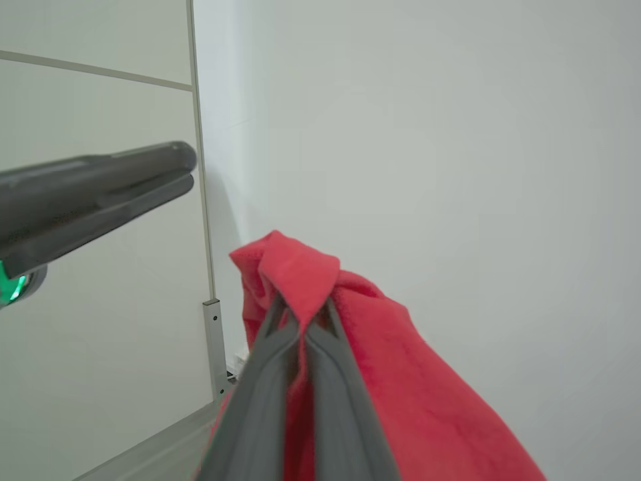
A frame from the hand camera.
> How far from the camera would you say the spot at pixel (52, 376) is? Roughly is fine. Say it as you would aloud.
Fifty-one centimetres
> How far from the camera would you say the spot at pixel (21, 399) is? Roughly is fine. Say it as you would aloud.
Forty-seven centimetres
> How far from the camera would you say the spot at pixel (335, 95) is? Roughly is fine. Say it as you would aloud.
Sixty-one centimetres
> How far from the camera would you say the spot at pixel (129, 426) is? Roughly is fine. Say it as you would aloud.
Sixty-three centimetres
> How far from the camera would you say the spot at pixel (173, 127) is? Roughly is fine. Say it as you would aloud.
Seventy-one centimetres
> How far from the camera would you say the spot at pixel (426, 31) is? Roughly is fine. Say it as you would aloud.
Fifty-five centimetres
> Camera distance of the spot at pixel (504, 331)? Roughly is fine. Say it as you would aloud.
Fifty-three centimetres
